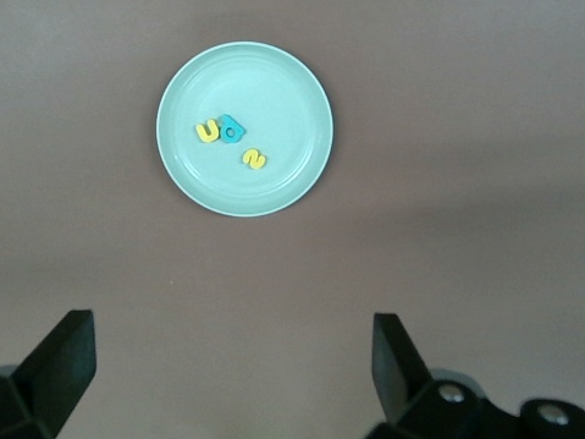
Question: need width of the green plate
Tell me briefly.
Answer: About 0.199 meters, judging by the image.

